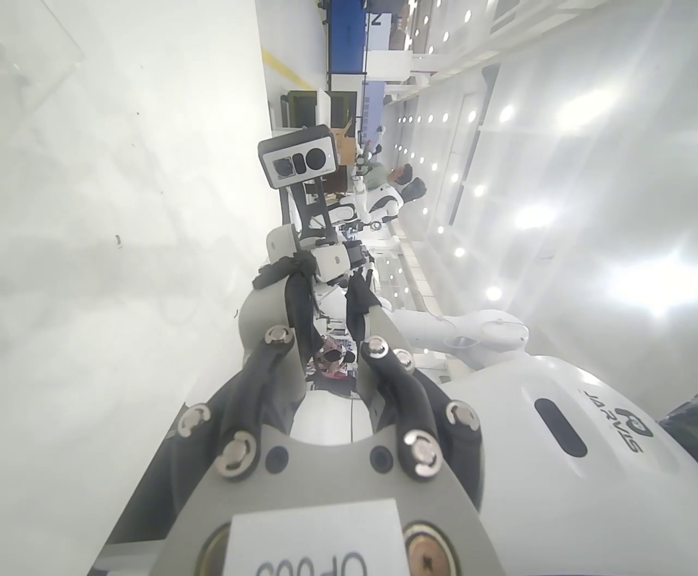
[request] How far from the spot at column 358, row 30 is the spot at column 192, row 172 in inches? Roughly is fine.
[reply] 236 inches.
[request] Do you think the spot at column 404, row 399 or the spot at column 177, row 343 is closer to the camera?
[reply] The spot at column 404, row 399.
[request] What depth would a depth sensor at the camera report for the spot at column 192, row 172 in inches? Roughly is fine.
[reply] 12 inches.
[request] Camera-to-spot at column 358, row 30 range in inches? Roughly is fine.
[reply] 171 inches.
